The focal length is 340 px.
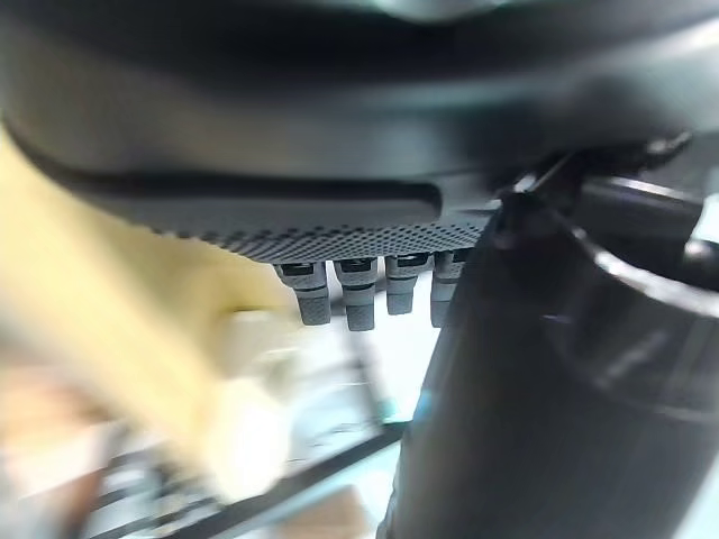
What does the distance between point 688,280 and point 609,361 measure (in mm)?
15

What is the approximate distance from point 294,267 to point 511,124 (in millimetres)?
86

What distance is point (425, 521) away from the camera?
0.234ft

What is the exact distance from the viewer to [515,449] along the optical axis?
2.25 inches

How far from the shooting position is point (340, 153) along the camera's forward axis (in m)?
0.053

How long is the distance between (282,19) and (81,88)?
28mm

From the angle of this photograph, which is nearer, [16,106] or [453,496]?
[16,106]

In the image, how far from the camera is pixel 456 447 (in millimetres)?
64

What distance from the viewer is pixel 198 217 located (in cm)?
6.4

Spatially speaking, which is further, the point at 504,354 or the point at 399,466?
the point at 399,466

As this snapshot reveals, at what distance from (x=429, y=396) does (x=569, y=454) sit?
0.025 m

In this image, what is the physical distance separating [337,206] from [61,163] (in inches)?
1.67

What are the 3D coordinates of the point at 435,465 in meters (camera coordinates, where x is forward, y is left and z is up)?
(0.068, -0.012, -0.036)

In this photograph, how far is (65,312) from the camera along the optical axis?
16.7 centimetres

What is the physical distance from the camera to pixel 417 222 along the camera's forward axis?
69mm

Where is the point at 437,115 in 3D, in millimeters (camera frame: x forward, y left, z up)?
(48, -9, 24)

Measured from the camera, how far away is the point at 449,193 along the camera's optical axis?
0.062m

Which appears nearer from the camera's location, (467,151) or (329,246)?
(467,151)

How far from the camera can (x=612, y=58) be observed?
0.139 ft

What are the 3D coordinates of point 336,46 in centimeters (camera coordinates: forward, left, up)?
(4.1, 0.5, 2.8)

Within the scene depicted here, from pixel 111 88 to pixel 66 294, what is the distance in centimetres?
17.4
